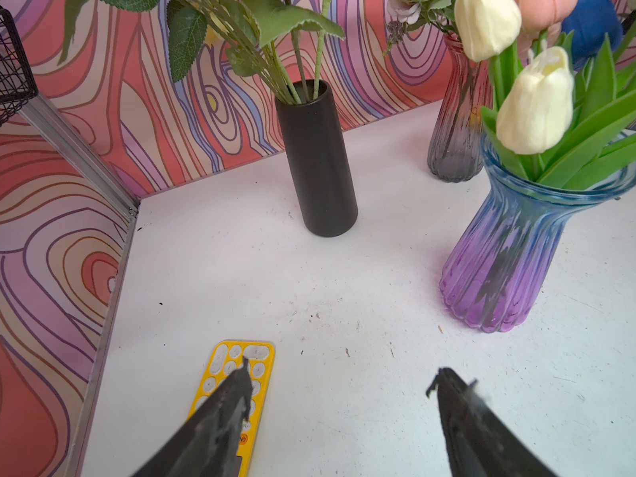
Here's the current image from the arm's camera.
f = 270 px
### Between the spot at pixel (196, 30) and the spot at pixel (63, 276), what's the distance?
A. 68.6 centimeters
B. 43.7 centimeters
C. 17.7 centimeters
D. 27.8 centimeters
B.

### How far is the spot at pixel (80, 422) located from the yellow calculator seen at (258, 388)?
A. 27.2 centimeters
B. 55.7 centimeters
A.

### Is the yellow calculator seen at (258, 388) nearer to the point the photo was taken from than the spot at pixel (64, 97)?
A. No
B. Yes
B.

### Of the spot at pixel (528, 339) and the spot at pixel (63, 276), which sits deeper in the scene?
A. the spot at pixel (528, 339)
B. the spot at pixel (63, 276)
B.

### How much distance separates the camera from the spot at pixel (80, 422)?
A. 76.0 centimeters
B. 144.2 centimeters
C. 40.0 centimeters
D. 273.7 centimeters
C.

